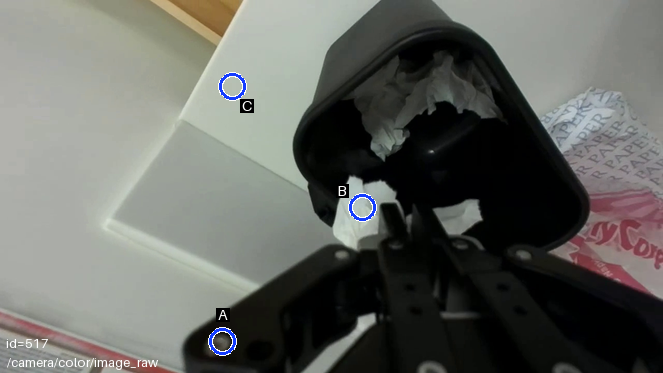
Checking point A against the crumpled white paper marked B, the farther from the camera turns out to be the crumpled white paper marked B.
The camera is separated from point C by 14.7 inches.
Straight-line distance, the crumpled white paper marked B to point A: 4.3 inches.
